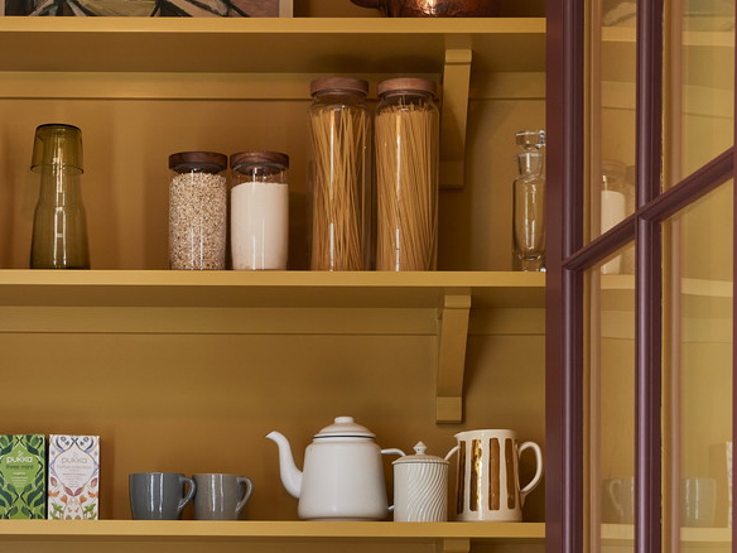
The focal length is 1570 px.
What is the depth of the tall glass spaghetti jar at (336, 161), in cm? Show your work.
Edges: (339, 75), (338, 271)
Real span ≈ 33.7 cm
Span in pixels = √((339 - 338)² + (271 - 75)²) = 196 px
Distance = focal length · real span / span in pixels = 1570 · 33.7 / 196 = 269.9 cm
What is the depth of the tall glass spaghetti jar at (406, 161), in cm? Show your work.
Edges: (406, 76), (406, 271)
Real span ≈ 33.2 cm
Span in pixels = 271 - 76 = 195 px
Distance = focal length · real span / span in pixels = 1570 · 33.2 / 195 = 267.3 cm
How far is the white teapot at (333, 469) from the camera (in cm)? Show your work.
Edges: (277, 451), (401, 451)
Real span ≈ 21.2 cm
Span in pixels = 401 - 277 = 124 px
Distance = focal length · real span / span in pixels = 1570 · 21.2 / 124 = 268.4 cm
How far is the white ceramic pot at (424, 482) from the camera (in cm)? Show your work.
Edges: (420, 441), (420, 522)
Real span ≈ 13.9 cm
Span in pixels = 522 - 441 = 81 px
Distance = focal length · real span / span in pixels = 1570 · 13.9 / 81 = 269.4 cm
